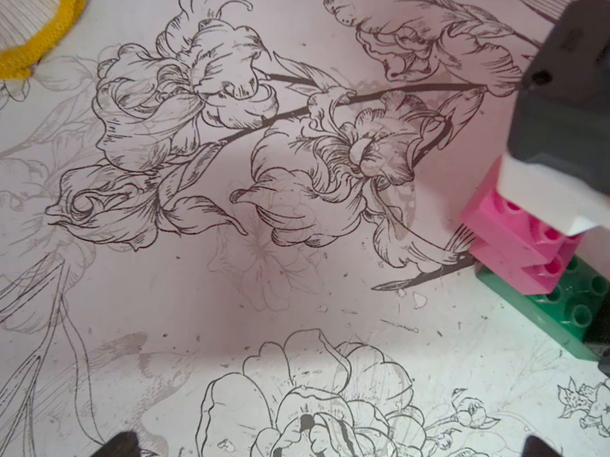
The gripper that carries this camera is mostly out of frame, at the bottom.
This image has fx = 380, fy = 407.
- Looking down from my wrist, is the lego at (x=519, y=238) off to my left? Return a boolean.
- False
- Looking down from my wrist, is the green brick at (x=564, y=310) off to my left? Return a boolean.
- False
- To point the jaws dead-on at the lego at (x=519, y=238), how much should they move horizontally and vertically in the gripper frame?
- It's 68 millimetres right and 27 millimetres up in the gripper's frame.
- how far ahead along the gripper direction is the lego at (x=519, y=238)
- 61 millimetres in the pointing direction.
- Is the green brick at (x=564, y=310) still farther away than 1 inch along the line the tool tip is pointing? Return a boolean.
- True
